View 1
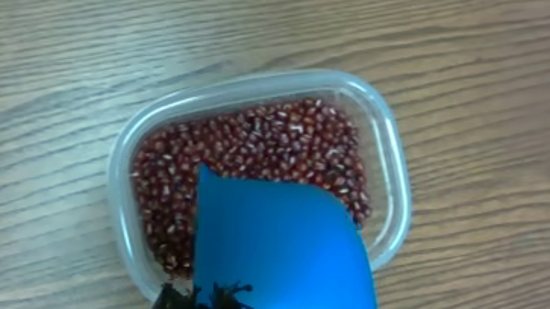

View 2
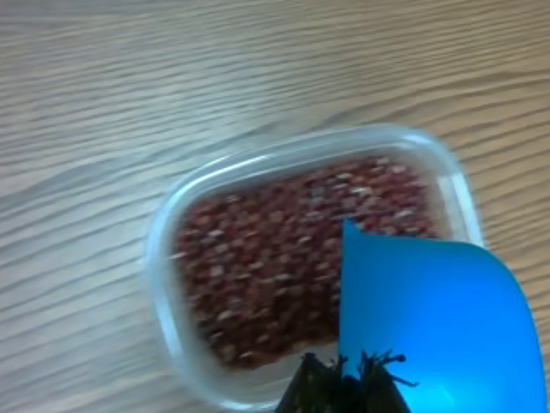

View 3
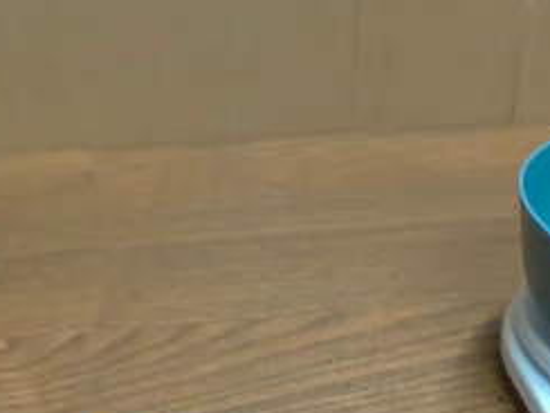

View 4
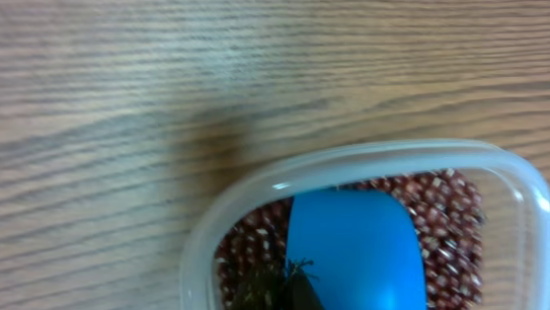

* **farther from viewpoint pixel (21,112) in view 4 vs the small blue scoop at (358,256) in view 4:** Pixel (21,112) in view 4
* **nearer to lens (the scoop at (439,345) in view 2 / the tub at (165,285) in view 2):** The scoop
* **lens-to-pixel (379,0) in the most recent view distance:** 186 mm
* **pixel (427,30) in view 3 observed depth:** 610 mm
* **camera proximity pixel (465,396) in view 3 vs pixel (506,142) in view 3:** Pixel (465,396) in view 3
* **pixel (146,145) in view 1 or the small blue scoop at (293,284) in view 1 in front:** The small blue scoop at (293,284) in view 1
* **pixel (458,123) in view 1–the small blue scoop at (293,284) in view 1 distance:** 301 mm
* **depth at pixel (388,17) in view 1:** 363 mm
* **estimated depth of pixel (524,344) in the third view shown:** 337 mm
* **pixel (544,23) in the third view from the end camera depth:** 361 mm
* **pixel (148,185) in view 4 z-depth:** 175 mm
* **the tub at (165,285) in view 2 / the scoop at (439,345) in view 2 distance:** 171 mm
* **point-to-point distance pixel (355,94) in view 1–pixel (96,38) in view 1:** 168 mm
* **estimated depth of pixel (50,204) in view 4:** 167 mm
